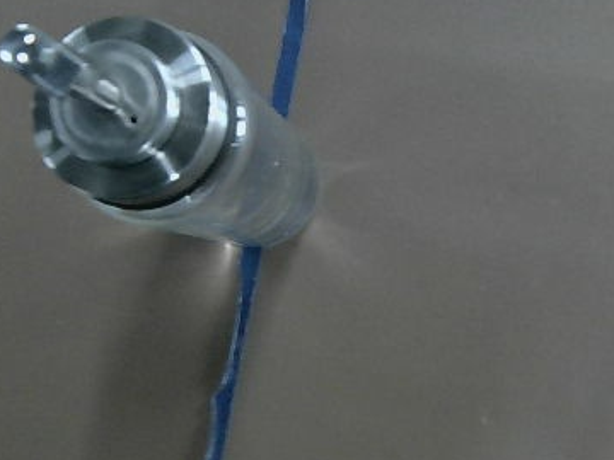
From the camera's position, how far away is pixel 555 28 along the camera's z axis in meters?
0.363

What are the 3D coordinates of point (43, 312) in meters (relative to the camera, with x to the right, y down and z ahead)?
(-0.126, 0.040, 0.392)

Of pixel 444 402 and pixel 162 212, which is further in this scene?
pixel 444 402

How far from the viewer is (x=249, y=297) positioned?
1.241ft

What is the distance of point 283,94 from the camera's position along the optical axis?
0.380 m

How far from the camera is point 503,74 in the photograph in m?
0.365

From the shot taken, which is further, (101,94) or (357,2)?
(357,2)

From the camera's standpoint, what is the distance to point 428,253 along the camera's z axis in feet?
1.204

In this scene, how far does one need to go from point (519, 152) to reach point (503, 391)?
4.39 inches

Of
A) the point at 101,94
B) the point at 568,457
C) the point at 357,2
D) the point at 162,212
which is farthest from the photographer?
the point at 357,2

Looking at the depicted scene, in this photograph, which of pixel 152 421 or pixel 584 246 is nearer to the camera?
pixel 584 246

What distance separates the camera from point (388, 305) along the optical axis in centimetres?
36.9

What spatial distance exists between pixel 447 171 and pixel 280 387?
5.07 inches

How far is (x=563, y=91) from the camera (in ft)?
1.185

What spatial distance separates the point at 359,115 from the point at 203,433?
0.551 feet

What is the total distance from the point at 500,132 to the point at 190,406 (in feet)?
0.642

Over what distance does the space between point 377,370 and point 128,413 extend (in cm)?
12.0

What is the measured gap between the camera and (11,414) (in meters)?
0.392

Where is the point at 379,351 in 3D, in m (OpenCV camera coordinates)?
(0.034, 0.057, 0.368)

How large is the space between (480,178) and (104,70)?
207 millimetres

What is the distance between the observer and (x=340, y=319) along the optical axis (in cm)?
37.2

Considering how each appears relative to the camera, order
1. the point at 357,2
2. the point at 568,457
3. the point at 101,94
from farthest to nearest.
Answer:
1. the point at 357,2
2. the point at 568,457
3. the point at 101,94

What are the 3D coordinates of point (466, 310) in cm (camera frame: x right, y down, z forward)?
(7.4, 3.8, 36.3)
